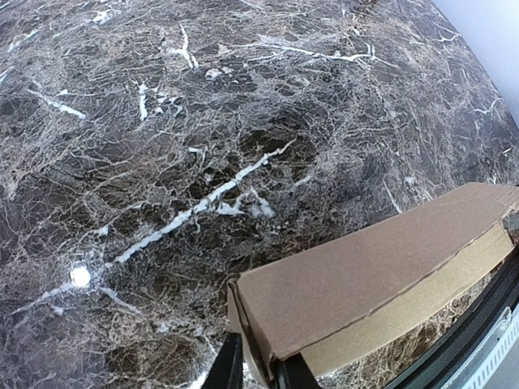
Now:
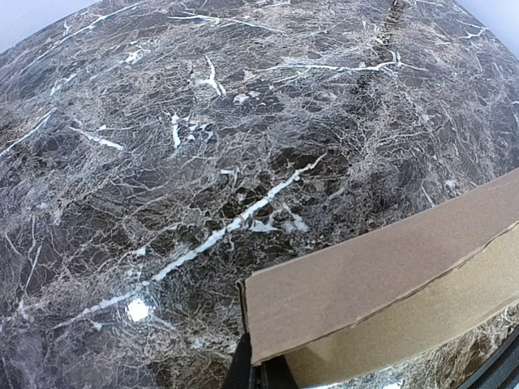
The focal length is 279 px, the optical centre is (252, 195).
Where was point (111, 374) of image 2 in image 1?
[76, 360]
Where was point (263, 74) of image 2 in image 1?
[238, 51]
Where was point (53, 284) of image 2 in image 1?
[8, 265]
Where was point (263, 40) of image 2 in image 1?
[241, 14]
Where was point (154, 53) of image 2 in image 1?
[125, 14]
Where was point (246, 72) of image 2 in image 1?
[221, 46]
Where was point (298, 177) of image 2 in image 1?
[266, 161]
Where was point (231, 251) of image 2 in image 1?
[197, 233]
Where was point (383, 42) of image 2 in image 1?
[359, 33]
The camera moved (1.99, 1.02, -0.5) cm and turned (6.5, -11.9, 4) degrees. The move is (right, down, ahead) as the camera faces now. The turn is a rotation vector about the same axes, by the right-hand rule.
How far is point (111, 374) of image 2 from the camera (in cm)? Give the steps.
Same point in image 1: (76, 360)
Lens distortion: too large to triangulate
Depth by eye ≈ 16.3 cm
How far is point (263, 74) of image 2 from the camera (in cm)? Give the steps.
Same point in image 1: (238, 51)
Lens distortion: too large to triangulate
Depth by eye ≈ 27.6 cm
